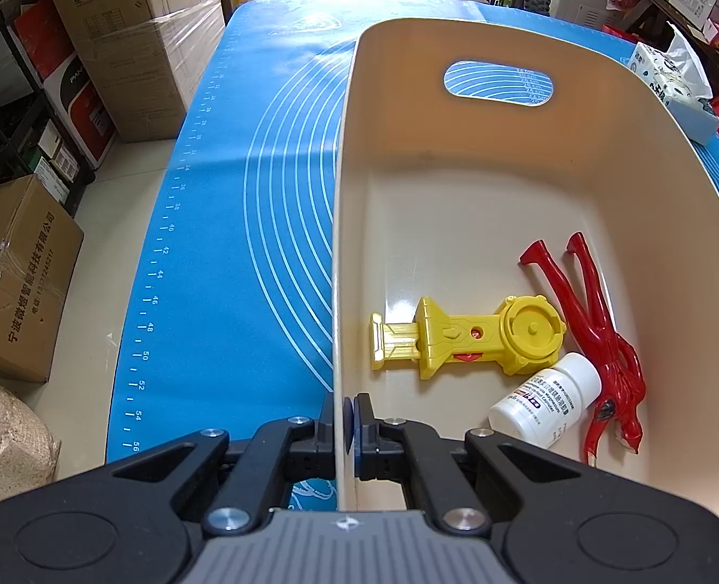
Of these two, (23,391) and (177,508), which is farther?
(23,391)

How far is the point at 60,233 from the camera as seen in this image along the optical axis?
703 millimetres

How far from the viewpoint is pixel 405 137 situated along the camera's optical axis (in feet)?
0.91

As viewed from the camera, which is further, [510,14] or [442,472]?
[510,14]

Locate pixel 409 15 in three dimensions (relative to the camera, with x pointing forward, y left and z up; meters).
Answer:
(0.420, -0.065, 0.353)

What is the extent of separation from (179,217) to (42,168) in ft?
2.52

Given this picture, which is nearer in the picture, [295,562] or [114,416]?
[295,562]

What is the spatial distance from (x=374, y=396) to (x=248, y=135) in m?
0.24

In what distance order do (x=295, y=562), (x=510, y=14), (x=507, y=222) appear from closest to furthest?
(x=295, y=562), (x=507, y=222), (x=510, y=14)

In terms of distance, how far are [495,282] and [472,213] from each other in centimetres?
5.6

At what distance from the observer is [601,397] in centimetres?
20.1

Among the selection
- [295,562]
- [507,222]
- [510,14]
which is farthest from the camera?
[510,14]

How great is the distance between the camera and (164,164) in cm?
90.4

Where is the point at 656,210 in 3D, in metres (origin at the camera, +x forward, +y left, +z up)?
(0.203, -0.192, 0.054)

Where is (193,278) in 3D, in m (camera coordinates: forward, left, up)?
(0.252, 0.111, 0.010)

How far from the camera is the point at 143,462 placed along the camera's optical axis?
6.9 centimetres

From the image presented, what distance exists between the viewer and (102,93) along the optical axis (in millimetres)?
780

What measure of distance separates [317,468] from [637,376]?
0.21 m

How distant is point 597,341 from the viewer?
0.692 ft

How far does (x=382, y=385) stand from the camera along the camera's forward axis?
217mm

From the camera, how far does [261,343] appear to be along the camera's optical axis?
0.23 metres

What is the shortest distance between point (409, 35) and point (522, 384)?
21.4 centimetres

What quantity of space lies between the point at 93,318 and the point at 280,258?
0.69 meters
